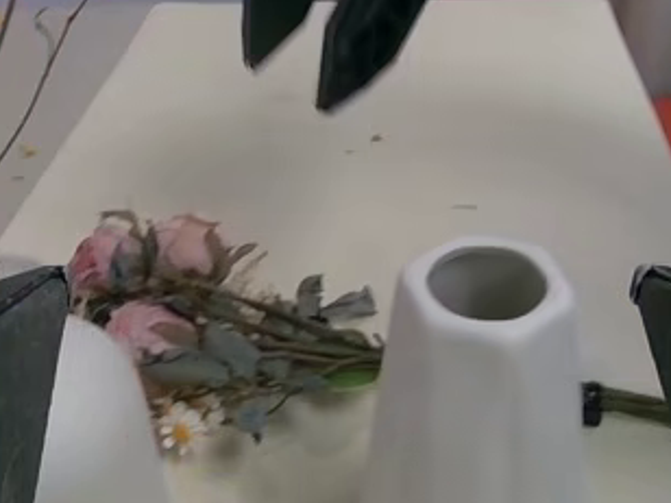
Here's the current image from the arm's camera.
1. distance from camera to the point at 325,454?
Around 349 millimeters
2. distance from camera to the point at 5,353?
Around 78 millimeters
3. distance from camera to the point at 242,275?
Around 440 millimeters
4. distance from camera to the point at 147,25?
Around 722 millimeters
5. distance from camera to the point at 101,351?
Around 243 millimeters
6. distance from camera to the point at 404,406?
Around 224 millimeters
